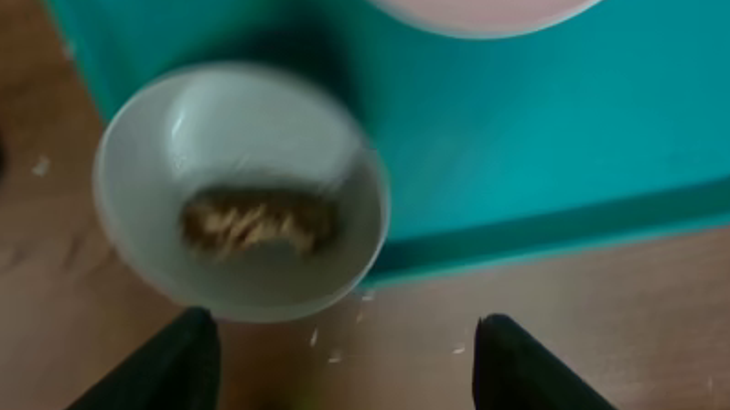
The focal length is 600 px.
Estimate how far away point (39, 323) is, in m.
0.353
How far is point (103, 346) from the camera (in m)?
0.357
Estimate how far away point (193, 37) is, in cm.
26.2
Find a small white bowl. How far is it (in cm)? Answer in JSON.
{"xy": [235, 125], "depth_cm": 27.4}
